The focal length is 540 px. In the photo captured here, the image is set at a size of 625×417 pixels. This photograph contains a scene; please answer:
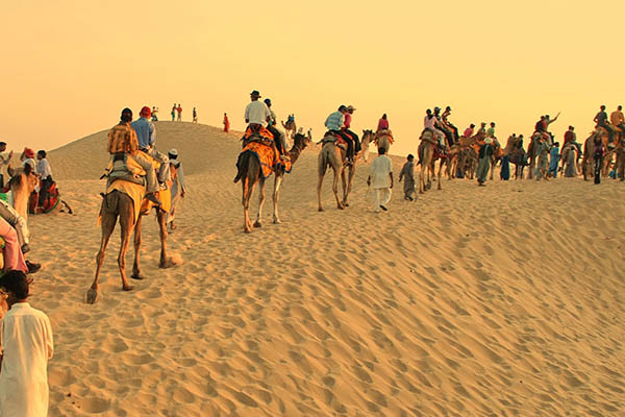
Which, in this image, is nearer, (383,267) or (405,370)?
(405,370)

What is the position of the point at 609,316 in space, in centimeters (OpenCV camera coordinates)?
(573, 208, 1039)

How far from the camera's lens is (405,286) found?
930 cm

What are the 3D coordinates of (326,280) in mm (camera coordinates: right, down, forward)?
(231, 1191, 8875)

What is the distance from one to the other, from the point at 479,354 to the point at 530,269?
497 centimetres

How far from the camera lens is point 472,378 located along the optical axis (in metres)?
6.89

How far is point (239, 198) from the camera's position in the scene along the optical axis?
1043 inches

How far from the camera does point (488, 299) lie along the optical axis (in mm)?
9703

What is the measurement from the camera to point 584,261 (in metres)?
12.8

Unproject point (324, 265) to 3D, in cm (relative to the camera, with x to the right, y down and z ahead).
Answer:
(21, 101, 959)

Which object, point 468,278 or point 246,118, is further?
point 246,118

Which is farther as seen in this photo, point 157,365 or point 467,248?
point 467,248

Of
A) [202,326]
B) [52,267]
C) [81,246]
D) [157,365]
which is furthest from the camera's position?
[81,246]

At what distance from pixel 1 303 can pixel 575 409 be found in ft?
22.2

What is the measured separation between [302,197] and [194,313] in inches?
720

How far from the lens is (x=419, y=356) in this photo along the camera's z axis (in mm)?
7156

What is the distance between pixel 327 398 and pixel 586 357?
4695mm

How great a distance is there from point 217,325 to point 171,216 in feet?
21.4

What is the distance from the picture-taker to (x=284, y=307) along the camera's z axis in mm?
7684

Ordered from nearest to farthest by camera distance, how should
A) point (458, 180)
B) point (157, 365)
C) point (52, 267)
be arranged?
1. point (157, 365)
2. point (52, 267)
3. point (458, 180)

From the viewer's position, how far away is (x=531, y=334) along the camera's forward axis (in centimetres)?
865

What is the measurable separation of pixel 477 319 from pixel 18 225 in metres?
6.89

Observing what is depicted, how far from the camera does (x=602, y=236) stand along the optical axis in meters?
14.1
